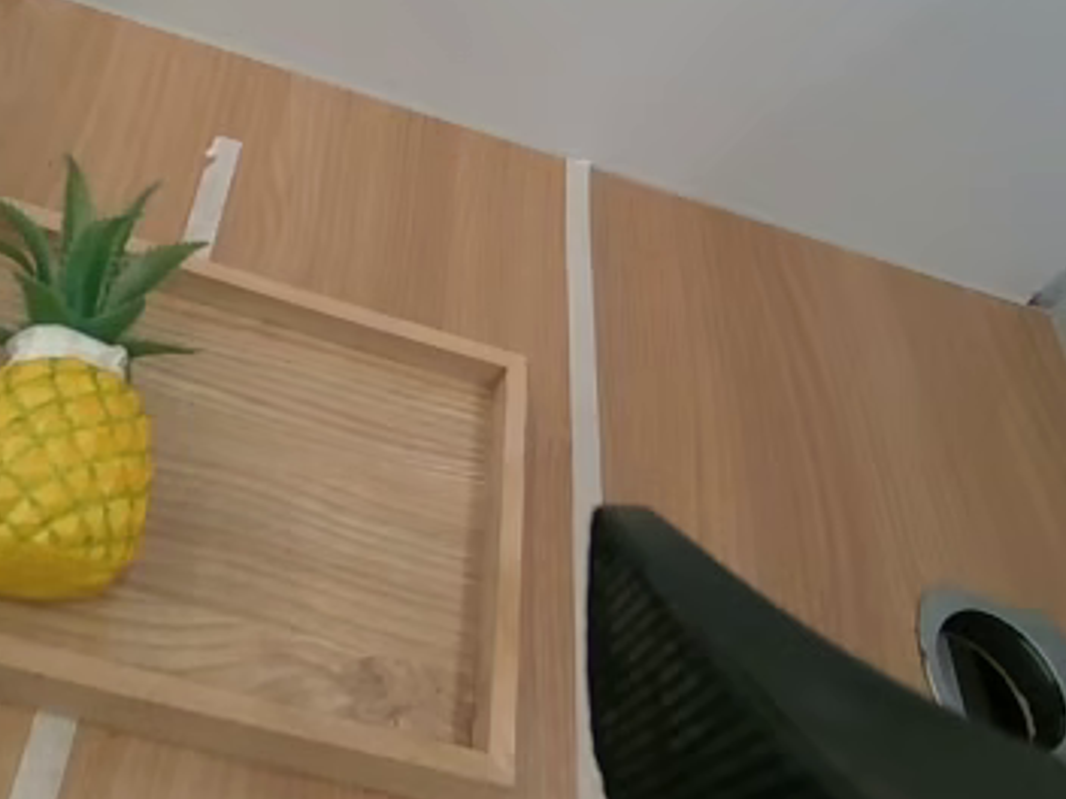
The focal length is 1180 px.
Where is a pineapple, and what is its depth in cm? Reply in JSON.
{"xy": [40, 485], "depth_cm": 30.3}
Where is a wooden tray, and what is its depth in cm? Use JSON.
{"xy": [316, 612], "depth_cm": 36.3}
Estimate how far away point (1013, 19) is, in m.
0.50
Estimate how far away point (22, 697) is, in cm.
32.1
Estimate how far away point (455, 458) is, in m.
0.42
